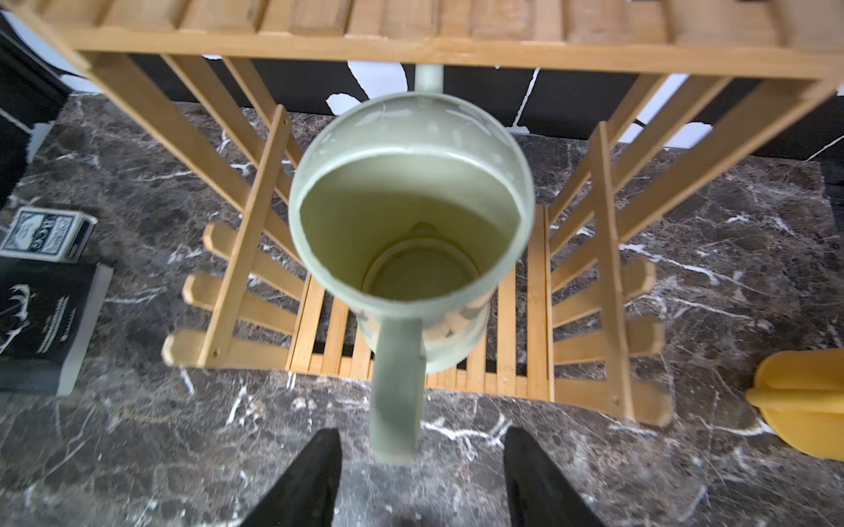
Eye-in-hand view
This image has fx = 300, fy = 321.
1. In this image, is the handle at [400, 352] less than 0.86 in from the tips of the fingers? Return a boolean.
false
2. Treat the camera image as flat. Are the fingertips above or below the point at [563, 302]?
below
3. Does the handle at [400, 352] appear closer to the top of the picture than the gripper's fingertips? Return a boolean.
true
